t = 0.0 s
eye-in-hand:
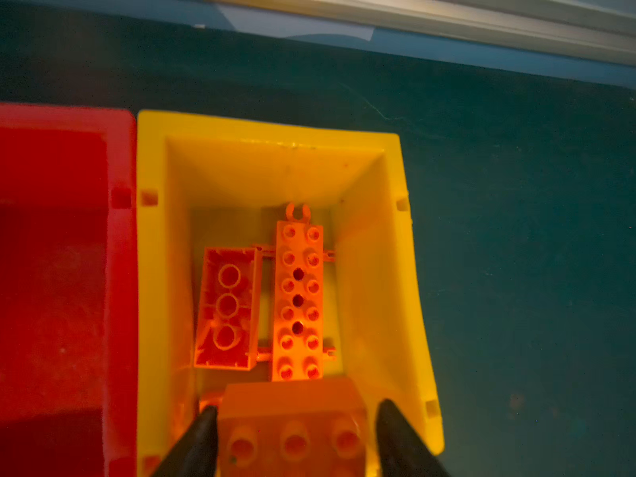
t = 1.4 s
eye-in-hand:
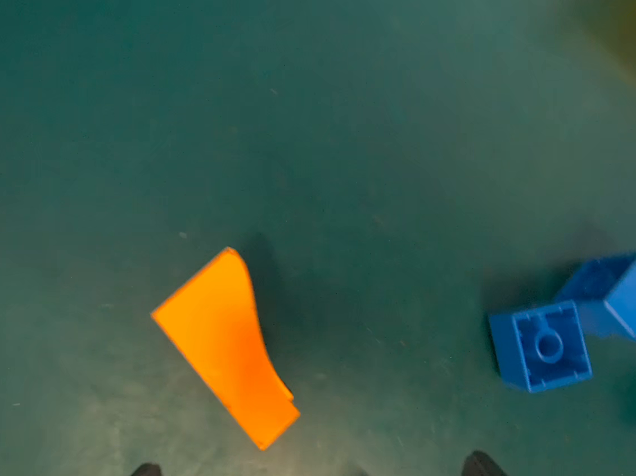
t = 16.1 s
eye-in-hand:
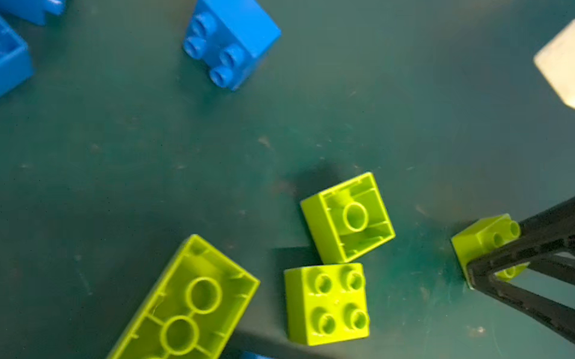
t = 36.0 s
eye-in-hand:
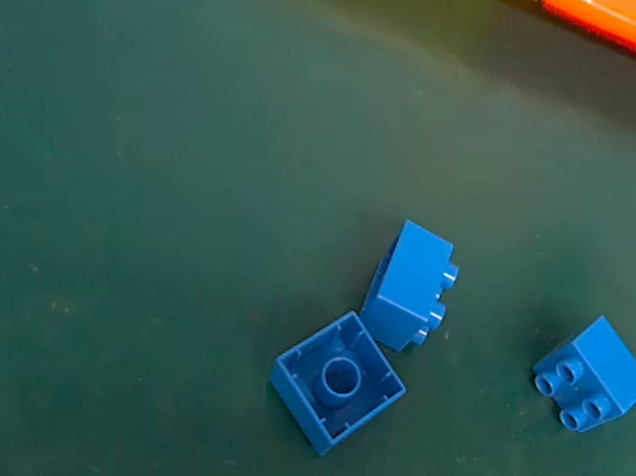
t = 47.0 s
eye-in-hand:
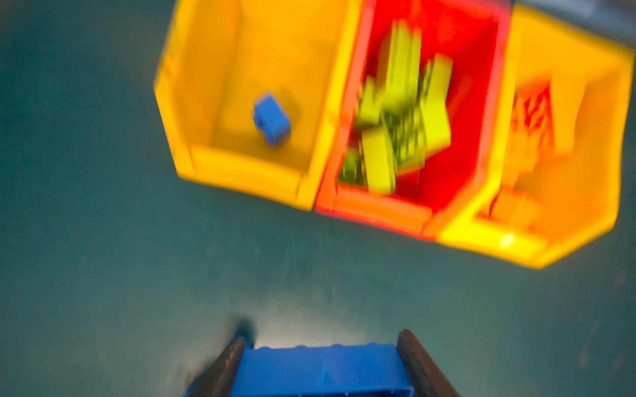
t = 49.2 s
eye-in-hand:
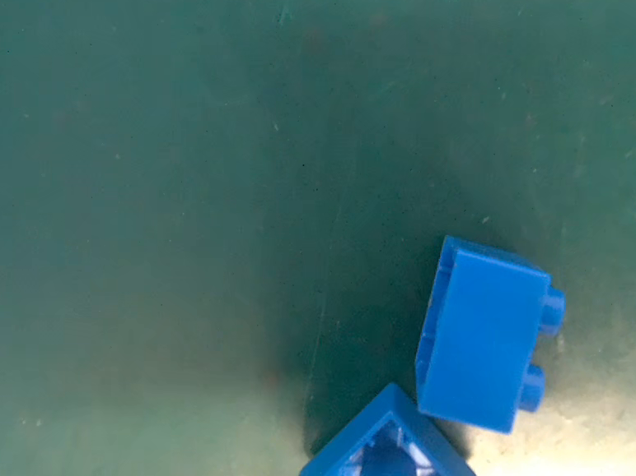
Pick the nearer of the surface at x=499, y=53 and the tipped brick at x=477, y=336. tipped brick at x=477, y=336
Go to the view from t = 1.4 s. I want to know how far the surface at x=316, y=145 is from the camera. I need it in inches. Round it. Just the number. 7
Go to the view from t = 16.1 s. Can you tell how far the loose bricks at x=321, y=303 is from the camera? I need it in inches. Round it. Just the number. 7
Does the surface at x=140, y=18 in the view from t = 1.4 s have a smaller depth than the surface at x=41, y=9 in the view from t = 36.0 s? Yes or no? Yes.
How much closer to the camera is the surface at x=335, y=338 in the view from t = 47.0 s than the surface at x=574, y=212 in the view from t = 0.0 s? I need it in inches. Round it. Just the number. 2
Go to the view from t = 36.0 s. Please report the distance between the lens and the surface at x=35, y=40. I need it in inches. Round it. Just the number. 11
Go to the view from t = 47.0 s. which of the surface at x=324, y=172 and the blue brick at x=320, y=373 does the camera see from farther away surface at x=324, y=172
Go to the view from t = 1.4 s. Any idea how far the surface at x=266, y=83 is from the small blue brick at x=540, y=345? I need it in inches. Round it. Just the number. 7
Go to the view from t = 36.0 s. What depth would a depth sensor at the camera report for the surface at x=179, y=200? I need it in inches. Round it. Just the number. 10
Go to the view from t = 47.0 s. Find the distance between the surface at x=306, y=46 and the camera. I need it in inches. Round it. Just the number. 9
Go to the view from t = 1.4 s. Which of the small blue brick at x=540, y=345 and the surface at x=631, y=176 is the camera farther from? surface at x=631, y=176
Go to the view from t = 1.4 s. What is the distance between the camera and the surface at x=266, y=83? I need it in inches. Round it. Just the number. 8
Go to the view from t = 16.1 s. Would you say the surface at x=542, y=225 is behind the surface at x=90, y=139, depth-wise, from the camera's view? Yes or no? Yes.
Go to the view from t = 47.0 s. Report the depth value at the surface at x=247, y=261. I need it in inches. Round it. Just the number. 9
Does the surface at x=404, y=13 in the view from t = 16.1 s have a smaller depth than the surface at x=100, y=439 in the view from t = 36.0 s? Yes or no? No.
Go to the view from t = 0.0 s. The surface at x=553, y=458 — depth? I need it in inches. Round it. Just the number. 9
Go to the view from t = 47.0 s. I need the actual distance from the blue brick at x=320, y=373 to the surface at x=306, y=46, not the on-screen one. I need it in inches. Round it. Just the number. 11
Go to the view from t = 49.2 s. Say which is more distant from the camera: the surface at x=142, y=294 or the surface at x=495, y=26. surface at x=142, y=294
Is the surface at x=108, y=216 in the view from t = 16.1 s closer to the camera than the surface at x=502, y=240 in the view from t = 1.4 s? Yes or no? Yes.
